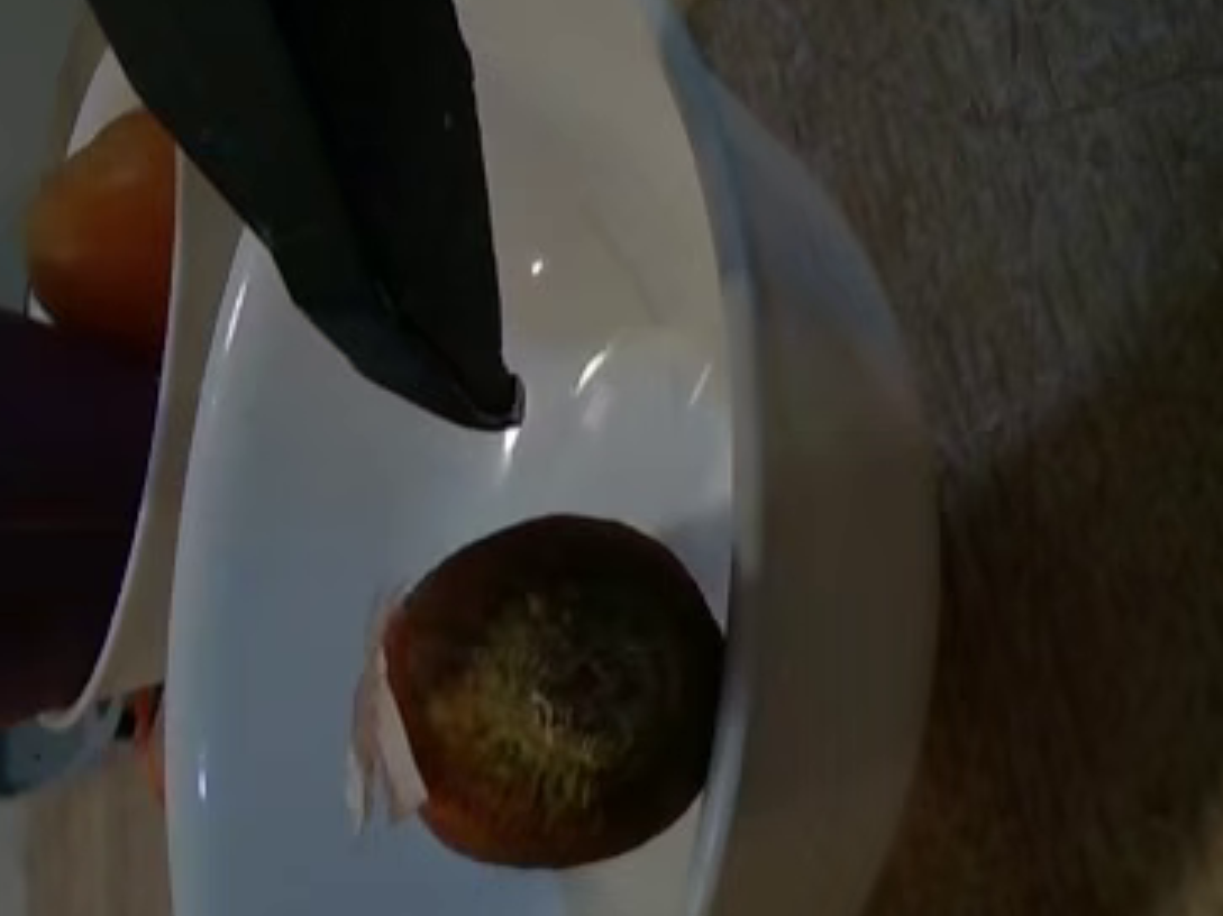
- Can you estimate how wide the round brown fruit at (550, 658) actually is, in centimetres?
- About 2.3 centimeters.
